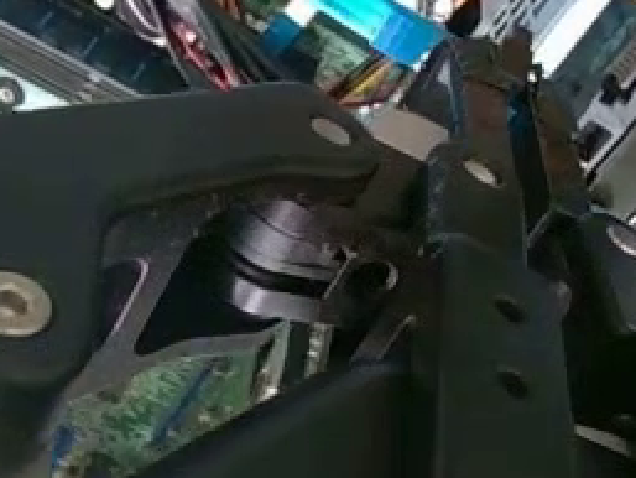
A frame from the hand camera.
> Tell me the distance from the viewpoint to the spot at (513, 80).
approx. 148 mm
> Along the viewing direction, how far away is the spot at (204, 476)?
approx. 71 mm
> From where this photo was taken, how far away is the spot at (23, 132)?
approx. 89 mm
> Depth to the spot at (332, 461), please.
approx. 76 mm
